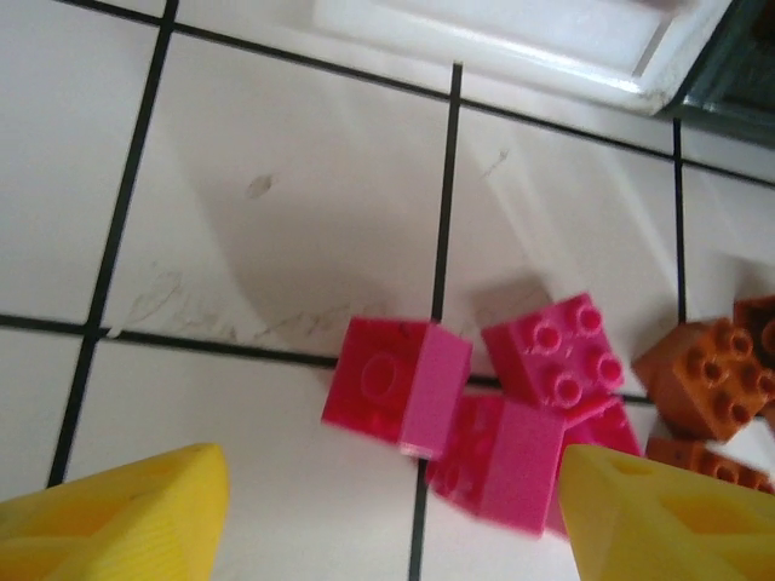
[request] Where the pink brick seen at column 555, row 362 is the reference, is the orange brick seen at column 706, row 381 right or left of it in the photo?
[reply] right
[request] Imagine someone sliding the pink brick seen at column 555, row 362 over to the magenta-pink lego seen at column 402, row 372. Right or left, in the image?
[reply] left
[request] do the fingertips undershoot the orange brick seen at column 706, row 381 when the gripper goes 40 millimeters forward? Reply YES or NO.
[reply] YES
